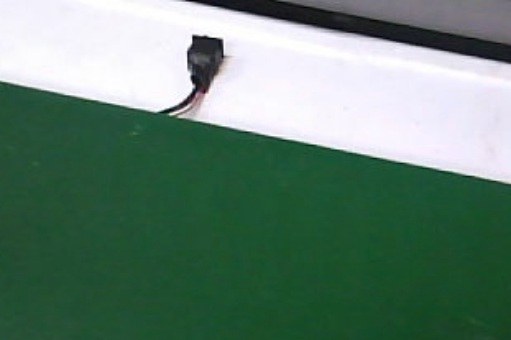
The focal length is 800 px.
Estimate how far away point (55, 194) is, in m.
0.361
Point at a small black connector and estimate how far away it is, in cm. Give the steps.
Location: (206, 51)
Opposite edges: (205, 36), (205, 92)
Size in the image = 92 - 36 = 56 px
Actual size ≈ 3.7 cm
Depth = focal length · actual size / size in the image = 800 · 3.7 / 56 = 52.9 cm
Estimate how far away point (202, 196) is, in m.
0.363
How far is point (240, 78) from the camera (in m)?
0.508
